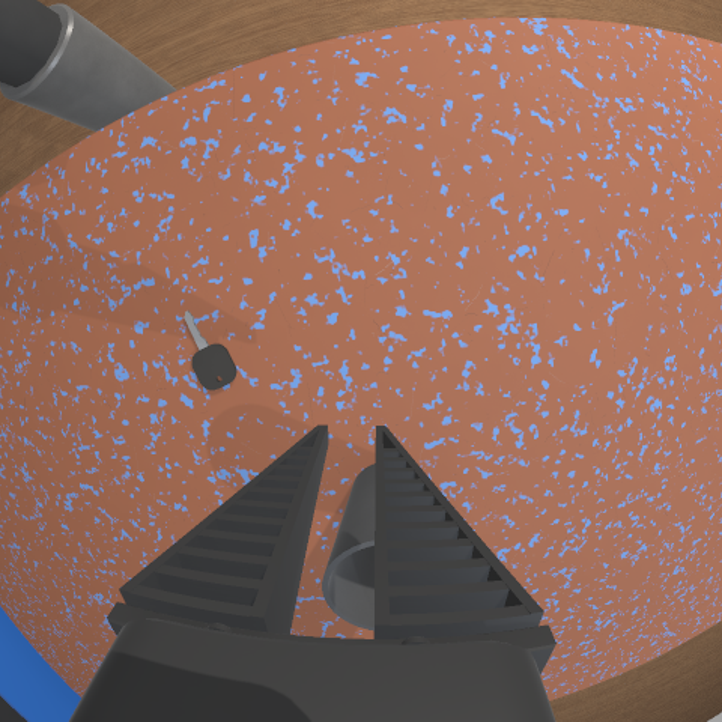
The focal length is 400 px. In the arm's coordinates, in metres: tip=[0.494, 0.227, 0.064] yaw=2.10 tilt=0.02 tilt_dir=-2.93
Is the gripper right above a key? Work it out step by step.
Key: pixel (211, 360)
Spot straight below the gripper: (359, 380)
Error right in the image: about -0.095 m
Error up in the image: about 0.012 m
Image right, in the arm's axes = (cos(yaw), sin(yaw)) = (cos(2.10), sin(2.10)) = (-0.505, 0.863)
Image up, in the arm's axes = (-sin(yaw), cos(yaw)) = (-0.863, -0.505)
Move = error right * image right + error up * image up = -0.095 * (-0.505, 0.863) + 0.012 * (-0.863, -0.505) = (0.038, -0.088) m
Target = tip + move = (0.494, 0.227) + (0.038, -0.088) = (0.532, 0.139) m
Length of the move = sqrt(0.038^2 + (-0.088)^2) = 0.096 m
Lined up (within 0.02 m)? 0.096 >= 0.02, so no
